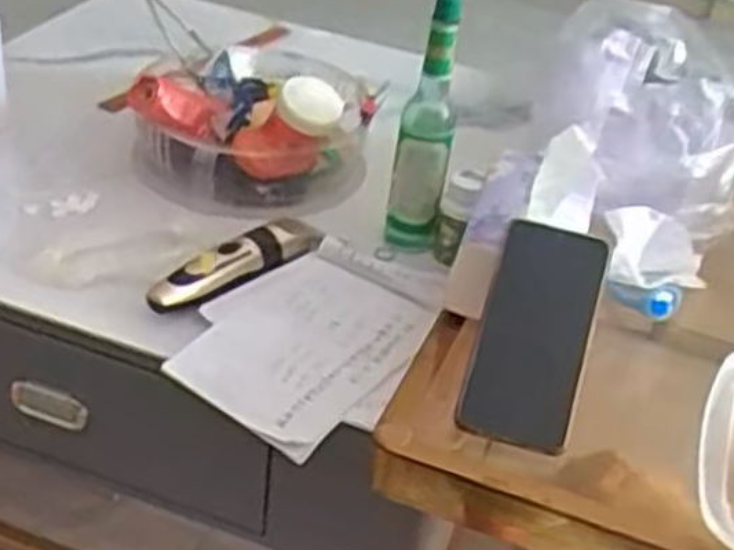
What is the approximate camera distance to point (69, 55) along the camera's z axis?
50.39 inches

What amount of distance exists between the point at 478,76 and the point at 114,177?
529 mm

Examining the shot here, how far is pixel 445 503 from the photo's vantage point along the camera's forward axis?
26.78 inches

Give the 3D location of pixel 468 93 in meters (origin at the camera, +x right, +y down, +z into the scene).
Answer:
(0.134, -0.238, 1.326)

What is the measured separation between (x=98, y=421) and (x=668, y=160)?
52.7 centimetres

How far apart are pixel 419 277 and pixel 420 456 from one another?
28.7 centimetres

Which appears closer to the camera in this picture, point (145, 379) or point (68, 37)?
point (145, 379)

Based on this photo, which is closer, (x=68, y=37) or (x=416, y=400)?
(x=416, y=400)

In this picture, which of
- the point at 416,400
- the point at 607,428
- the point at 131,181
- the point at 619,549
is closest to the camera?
the point at 619,549

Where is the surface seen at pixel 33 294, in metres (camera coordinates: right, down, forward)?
(-0.279, 0.016, 0.853)

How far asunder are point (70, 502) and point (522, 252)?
70.2 cm

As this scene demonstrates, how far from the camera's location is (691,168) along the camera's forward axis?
795mm

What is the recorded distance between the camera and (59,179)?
1.014 metres

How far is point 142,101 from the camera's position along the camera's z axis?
0.964 meters

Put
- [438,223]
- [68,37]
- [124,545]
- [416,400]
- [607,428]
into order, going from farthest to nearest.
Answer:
[607,428]
[68,37]
[124,545]
[438,223]
[416,400]

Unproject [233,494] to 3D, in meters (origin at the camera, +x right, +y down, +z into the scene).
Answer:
(-0.109, 0.180, 0.833)

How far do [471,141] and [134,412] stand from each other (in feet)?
1.883

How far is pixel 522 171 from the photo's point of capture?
82.1 cm

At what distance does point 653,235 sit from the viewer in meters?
0.816

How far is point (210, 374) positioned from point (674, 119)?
418 millimetres

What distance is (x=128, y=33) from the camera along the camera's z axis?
3.977 feet

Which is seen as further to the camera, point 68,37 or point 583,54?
point 68,37

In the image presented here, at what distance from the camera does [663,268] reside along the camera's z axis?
2.763 feet
